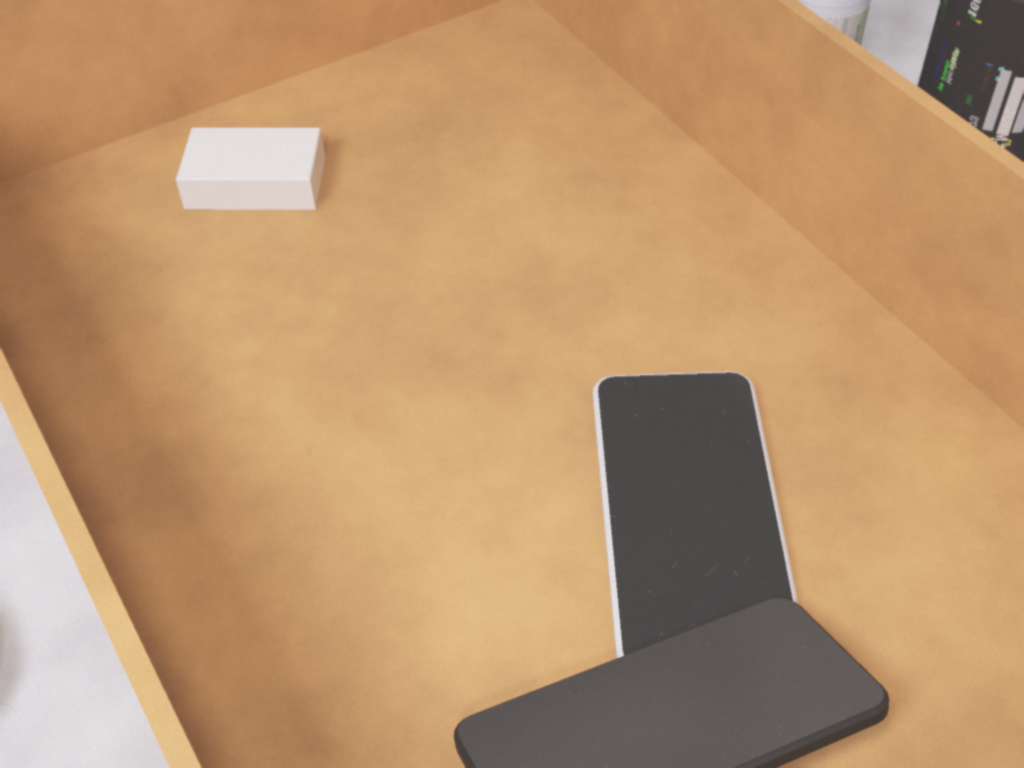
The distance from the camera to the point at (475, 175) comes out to seventy-one centimetres.
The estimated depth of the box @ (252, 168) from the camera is sixty-eight centimetres.
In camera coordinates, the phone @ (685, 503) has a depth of fifty-five centimetres.
